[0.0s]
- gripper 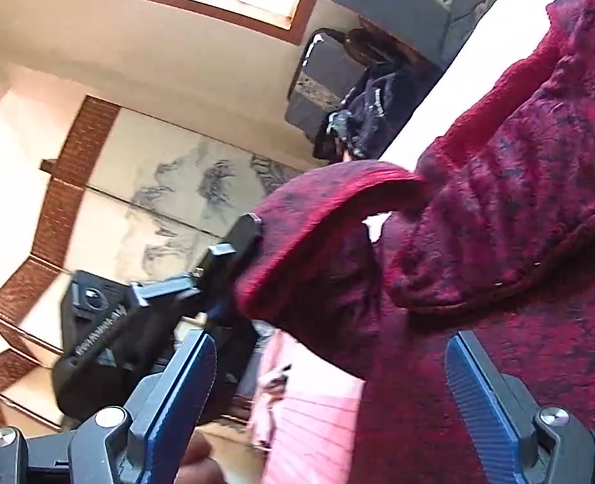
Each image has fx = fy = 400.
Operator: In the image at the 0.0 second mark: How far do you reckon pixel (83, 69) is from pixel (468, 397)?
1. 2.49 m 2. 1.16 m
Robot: 1.
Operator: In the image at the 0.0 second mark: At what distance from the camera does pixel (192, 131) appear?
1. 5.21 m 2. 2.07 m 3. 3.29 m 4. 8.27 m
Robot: 2.
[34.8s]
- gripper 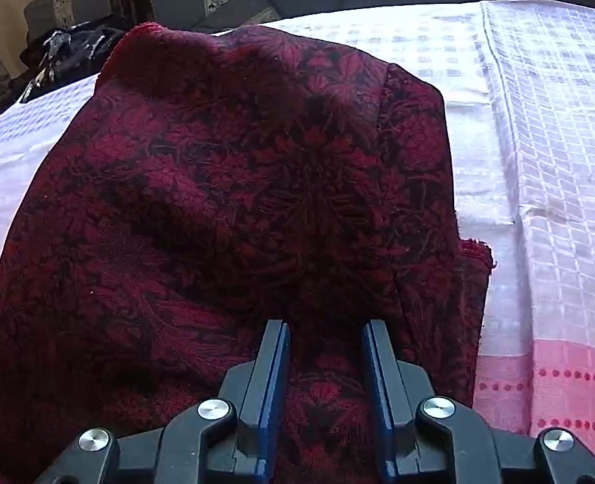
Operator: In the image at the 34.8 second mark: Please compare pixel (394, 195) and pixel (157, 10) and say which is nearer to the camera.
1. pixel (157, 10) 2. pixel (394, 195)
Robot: 2.
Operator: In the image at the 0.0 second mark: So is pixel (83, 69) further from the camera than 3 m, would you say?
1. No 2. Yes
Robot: 1.
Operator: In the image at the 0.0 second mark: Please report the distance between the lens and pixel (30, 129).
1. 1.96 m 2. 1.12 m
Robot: 1.
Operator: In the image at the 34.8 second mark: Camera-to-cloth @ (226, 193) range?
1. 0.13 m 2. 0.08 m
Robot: 1.
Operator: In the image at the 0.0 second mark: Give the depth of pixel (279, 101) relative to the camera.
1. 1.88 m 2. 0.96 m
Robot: 1.
